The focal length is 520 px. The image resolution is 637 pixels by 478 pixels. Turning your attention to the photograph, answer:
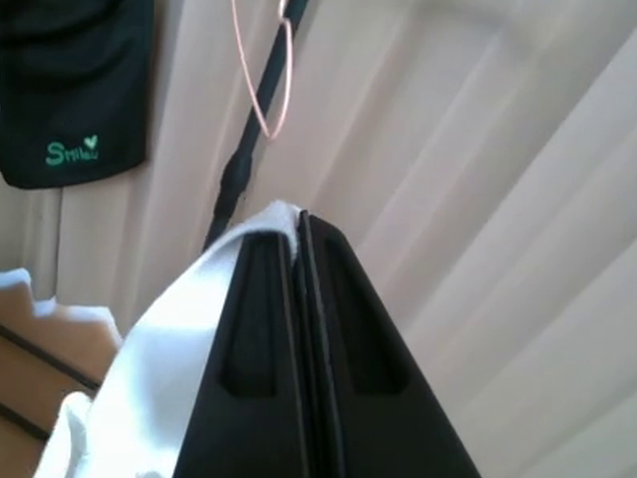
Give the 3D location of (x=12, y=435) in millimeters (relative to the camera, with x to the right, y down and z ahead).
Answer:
(-675, 435, 1057)

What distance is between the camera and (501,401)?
44.22 inches

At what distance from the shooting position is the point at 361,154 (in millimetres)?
929

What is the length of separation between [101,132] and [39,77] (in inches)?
5.00

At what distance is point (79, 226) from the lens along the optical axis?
1.135 metres

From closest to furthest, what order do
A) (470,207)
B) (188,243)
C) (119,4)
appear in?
(119,4) → (470,207) → (188,243)

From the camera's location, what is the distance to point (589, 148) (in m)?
0.814

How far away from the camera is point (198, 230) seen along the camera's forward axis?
45.01 inches

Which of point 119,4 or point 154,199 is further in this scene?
point 154,199

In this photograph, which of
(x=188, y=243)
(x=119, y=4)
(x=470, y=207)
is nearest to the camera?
(x=119, y=4)

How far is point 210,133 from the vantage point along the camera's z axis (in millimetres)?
984

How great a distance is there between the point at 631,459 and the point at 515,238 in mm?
567

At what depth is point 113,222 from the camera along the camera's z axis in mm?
1145

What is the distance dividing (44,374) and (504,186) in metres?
1.088

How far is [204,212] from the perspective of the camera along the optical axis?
1.109 metres

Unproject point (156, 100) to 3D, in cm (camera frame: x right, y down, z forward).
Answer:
(-29.1, -24.9, 91.0)

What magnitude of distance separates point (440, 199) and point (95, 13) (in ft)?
2.038

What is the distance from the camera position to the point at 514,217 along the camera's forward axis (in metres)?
0.901

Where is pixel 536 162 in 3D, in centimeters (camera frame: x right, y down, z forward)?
(32.8, -11.6, 84.4)

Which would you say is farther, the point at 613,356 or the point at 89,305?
the point at 89,305

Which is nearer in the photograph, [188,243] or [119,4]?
[119,4]

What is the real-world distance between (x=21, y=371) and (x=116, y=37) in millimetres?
845

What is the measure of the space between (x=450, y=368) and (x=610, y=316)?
309mm
